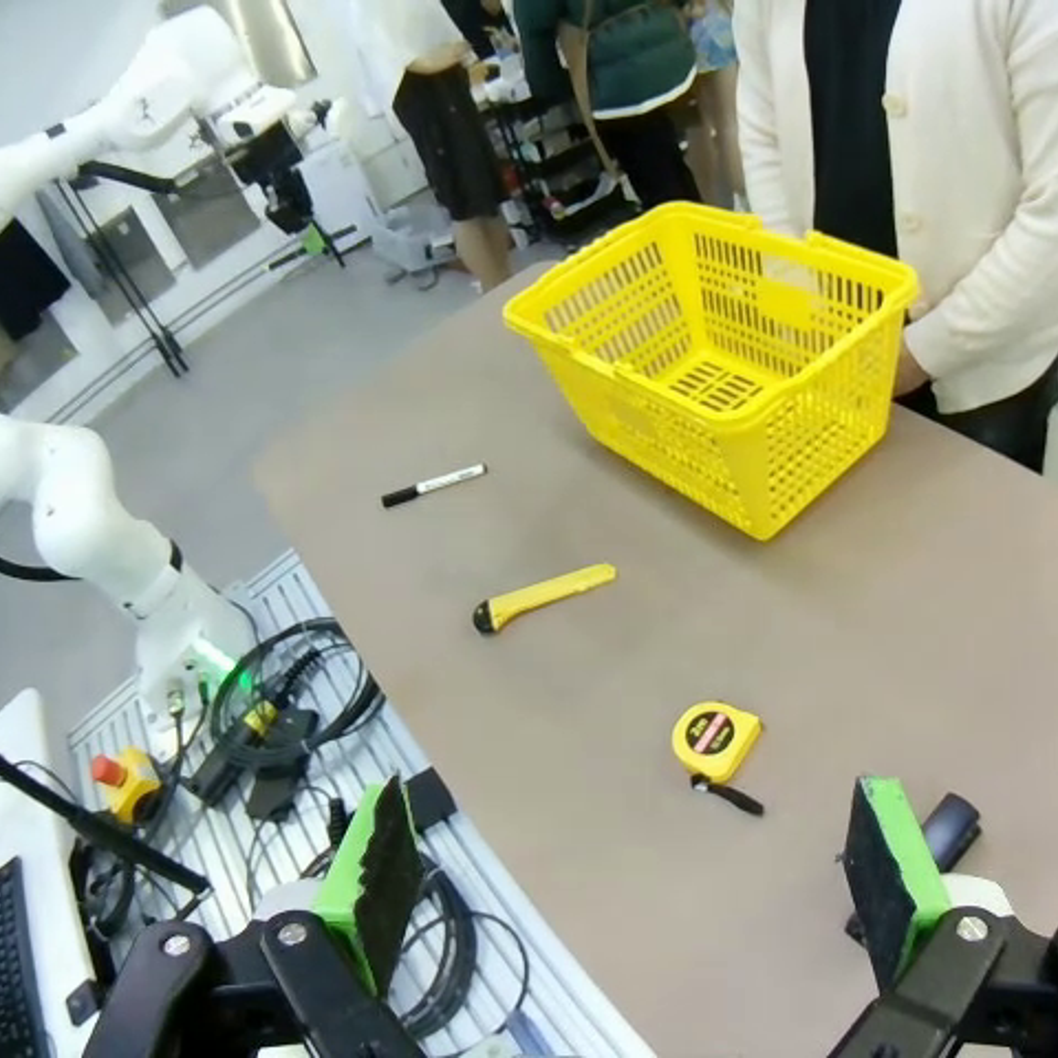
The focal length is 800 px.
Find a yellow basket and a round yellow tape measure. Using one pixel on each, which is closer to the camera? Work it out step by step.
Yellow basket: at (726, 351), depth ≈ 92.3 cm
Round yellow tape measure: at (713, 739), depth ≈ 60.4 cm
Comparison: 60.4 < 92.3
Closer to the camera: round yellow tape measure
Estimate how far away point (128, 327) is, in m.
3.67
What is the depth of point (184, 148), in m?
3.37
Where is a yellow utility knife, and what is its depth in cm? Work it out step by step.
Pixel: (497, 611)
Edges: (474, 623), (607, 565)
Size in pixels = √((607 − 474)² + (623 − 565)²) = 145 px
Physical size ≈ 14.1 cm
Distance = focal length × physical size / size in pixels = 800 × 14.1 / 145 = 77.8 cm
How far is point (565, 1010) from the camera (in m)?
0.64
